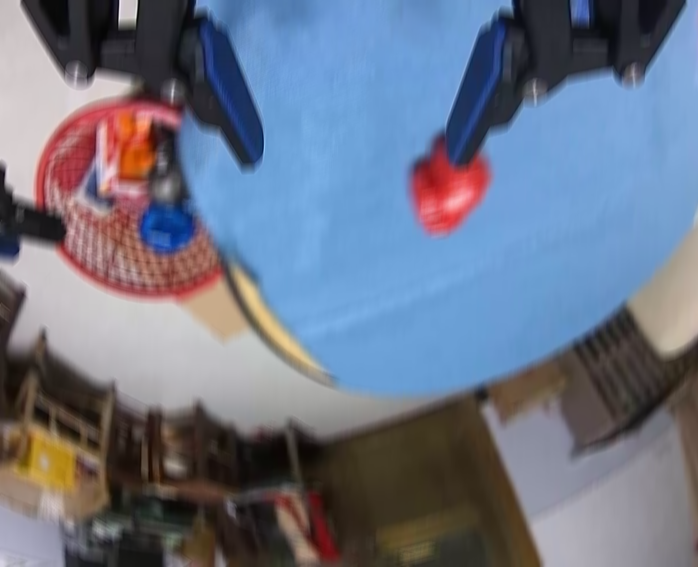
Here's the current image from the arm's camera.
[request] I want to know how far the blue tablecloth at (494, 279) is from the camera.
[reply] It's 42.7cm away.
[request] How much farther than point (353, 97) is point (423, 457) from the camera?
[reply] My estimate is 213.0cm.
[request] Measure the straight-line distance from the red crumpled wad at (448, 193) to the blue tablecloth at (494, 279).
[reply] It comes to 21.3cm.
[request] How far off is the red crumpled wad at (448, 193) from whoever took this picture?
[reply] The camera is 25.6cm from the red crumpled wad at (448, 193).
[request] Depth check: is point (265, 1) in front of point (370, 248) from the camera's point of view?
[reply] Yes.
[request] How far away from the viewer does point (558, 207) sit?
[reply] Its depth is about 35.5cm.
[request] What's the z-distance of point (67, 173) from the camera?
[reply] The camera is 28.7cm from point (67, 173).
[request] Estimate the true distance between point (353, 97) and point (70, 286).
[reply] About 130.5cm, straight-line.
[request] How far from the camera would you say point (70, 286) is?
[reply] That's 100.9cm.
